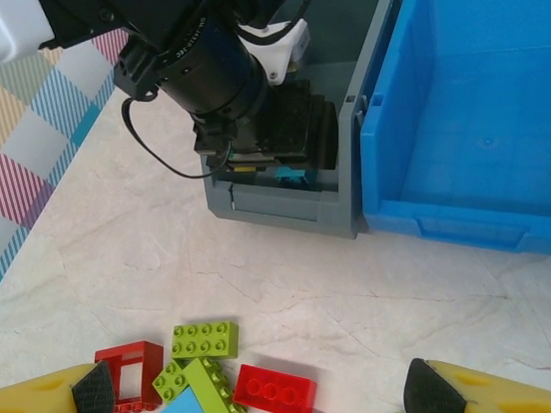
Would you say the blue bin at (468, 133) is left or right of the gripper?
Options: right | left
Answer:
right
I need to point straight at the boxy grey bin at (339, 19). How much left/right, how much up/down?
Options: right by 9.1 centimeters / up by 9.6 centimeters | right by 9.1 centimeters / down by 9.6 centimeters | left by 9.1 centimeters / down by 9.6 centimeters | left by 9.1 centimeters / up by 9.6 centimeters
Answer:
right by 9.1 centimeters / up by 9.6 centimeters
if the hand moves 20 centimeters straight ahead, does it still fall short of the blue bin at (468, 133)
Options: Yes | No
Answer:
Yes
